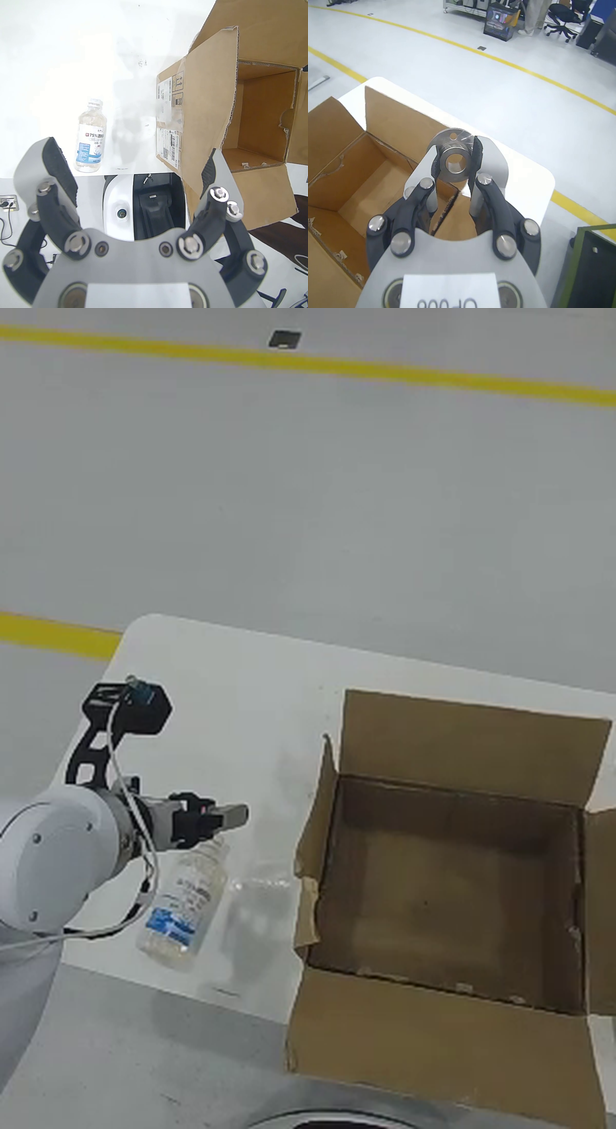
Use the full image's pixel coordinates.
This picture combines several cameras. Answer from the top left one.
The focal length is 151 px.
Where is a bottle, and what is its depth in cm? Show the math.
Location: (91, 135)
Edges: (87, 172), (94, 99)
Span in the image = sqrt((94 - 87)^2 + (172 - 99)^2) = 73 px
True span ≈ 18.0 cm
Distance from the camera = focal length * true span / span in the image = 151 * 18.0 / 73 = 37.2 cm
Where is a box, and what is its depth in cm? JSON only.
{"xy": [254, 117], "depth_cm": 44.3}
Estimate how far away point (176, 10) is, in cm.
39.0
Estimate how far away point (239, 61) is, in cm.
29.2
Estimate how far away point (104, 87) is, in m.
0.39
